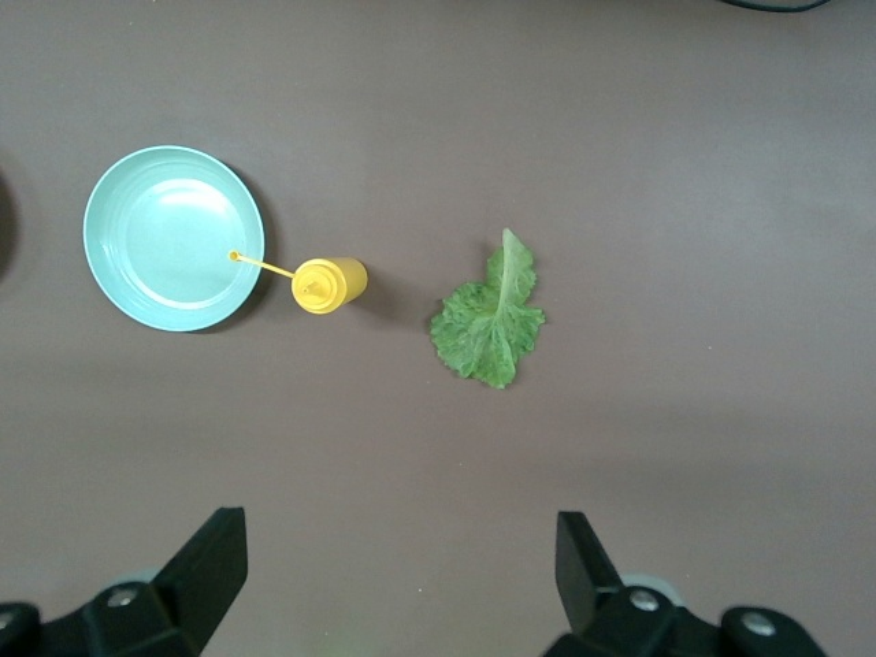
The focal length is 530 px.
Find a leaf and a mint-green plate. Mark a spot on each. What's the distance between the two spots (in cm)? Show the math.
Leaf: at (485, 327), depth ~ 59.0 cm
Mint-green plate: at (169, 211), depth ~ 58.5 cm
Offset across the image ~ 37.4 cm
Depth offset = 59.0 - 58.5 = 0.5 cm
Straight-line distance = sqrt(offset across the image**2 + depth offset**2) = sqrt(37.4**2 + 0.5**2) = 37.4 cm
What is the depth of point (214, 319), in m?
0.583
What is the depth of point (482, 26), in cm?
55.6
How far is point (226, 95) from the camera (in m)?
0.572
